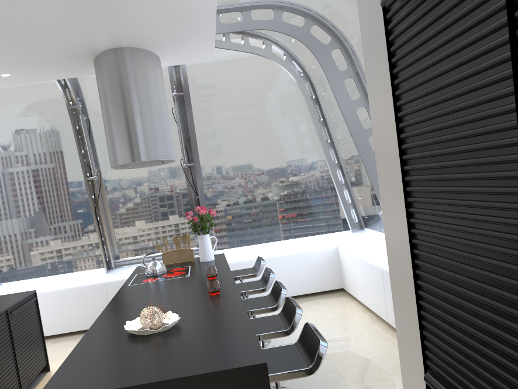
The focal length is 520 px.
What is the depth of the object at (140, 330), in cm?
311.3
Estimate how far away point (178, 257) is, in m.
5.763
